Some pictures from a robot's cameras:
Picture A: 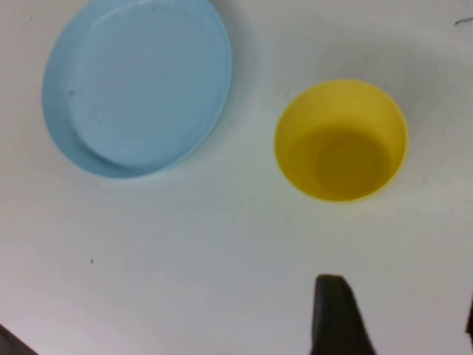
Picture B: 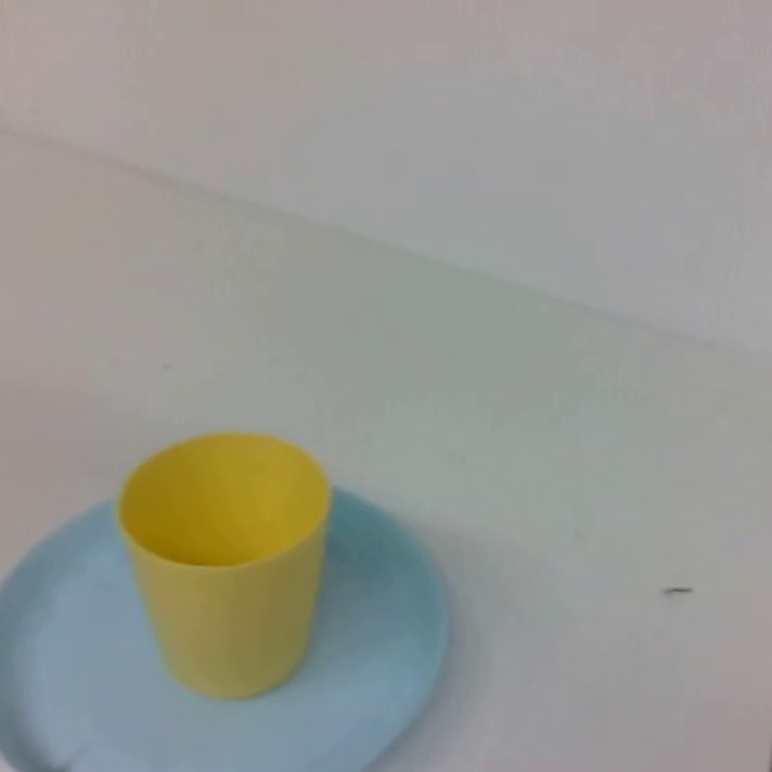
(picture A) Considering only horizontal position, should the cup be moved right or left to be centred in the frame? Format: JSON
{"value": "left"}
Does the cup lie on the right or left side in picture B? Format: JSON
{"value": "left"}
